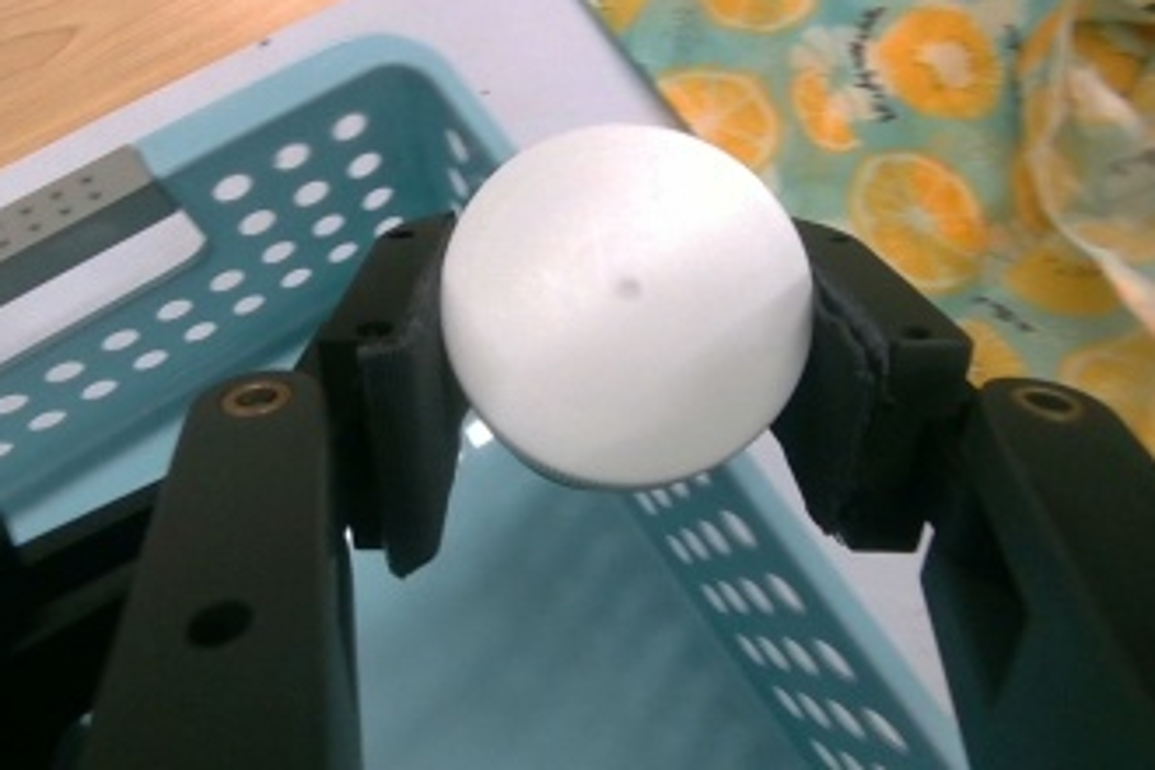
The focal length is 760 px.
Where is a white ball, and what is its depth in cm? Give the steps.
Pixel: (628, 274)
Endpoints: (442, 308), (810, 308)
Size in pixels = 810 - 442 = 368 px
Actual size ≈ 4.5 cm
Distance from the camera = focal length × actual size / size in pixels = 760 × 4.5 / 368 = 9.3 cm
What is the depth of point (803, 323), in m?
0.09
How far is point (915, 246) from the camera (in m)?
0.24
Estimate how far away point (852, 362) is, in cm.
8.5
